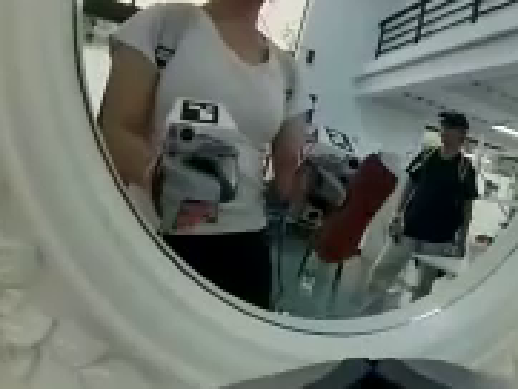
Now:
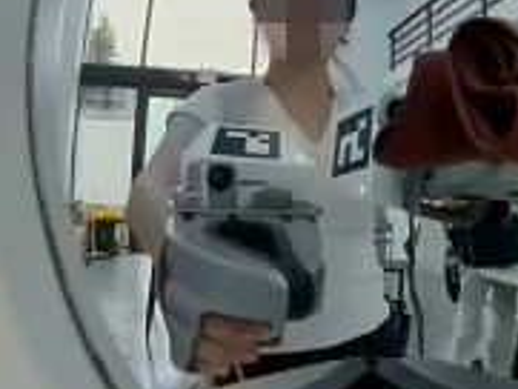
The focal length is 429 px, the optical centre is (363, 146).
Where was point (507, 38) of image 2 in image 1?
moved
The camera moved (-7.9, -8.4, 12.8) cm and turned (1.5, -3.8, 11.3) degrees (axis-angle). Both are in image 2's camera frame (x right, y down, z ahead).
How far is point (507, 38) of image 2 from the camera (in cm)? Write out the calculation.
Same point in image 1: it moved, so can't triangulate
Depth by eye ≈ 12.9 cm
